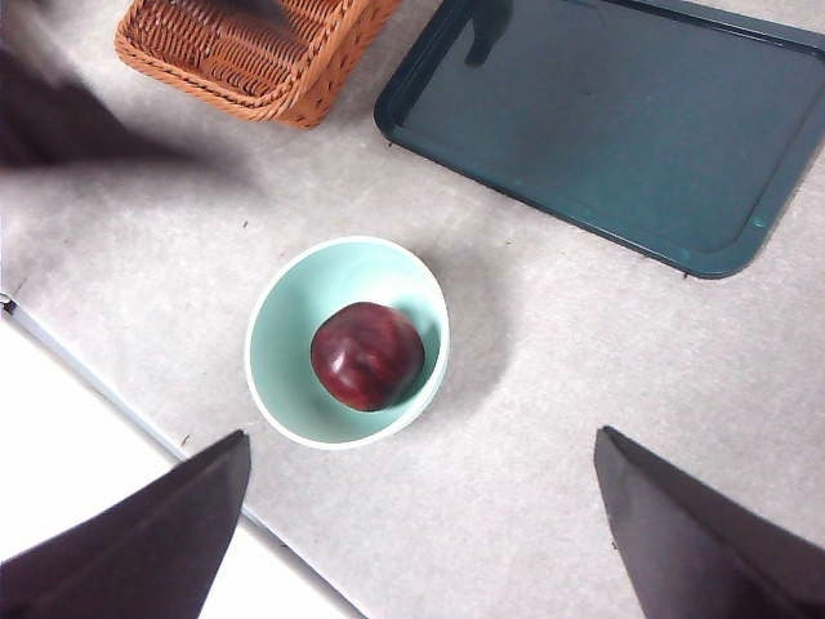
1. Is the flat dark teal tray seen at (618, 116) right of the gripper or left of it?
right
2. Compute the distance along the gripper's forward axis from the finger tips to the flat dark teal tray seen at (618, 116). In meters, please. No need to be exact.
0.28 meters
